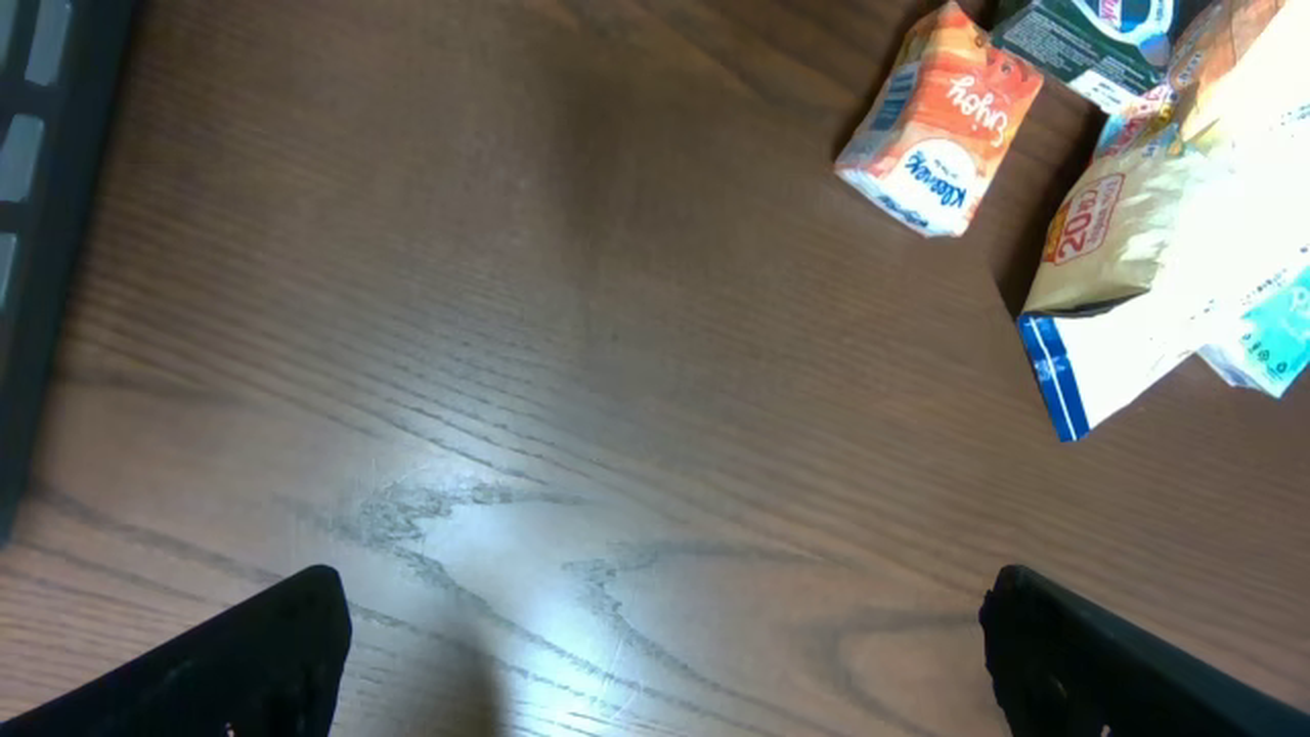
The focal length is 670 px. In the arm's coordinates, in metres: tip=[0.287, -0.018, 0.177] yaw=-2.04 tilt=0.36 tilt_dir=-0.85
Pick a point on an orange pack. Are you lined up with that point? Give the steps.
Orange pack: at (922, 156)
Spot straight below the gripper: (594, 398)
Gap right in the image ≈ 0.120 m
Gap up in the image ≈ 0.097 m
Image right, in the arm's axes = (cos(yaw), sin(yaw)) = (cos(-2.04), sin(-2.04)) = (-0.452, -0.892)
Image up, in the arm's axes = (-sin(yaw), cos(yaw)) = (0.892, -0.452)
Move = gap right × image right + gap up × image up = 0.120 × (-0.452, -0.892) + 0.097 × (0.892, -0.452) = (0.032, -0.151) m
New position = tip + move = (0.287, -0.018) + (0.032, -0.151) = (0.319, -0.169) m
Distance to move = √(0.032² + (-0.151)²) = 0.154 m
Lined up (within 0.02 m)? 0.154 ≥ 0.02, so no
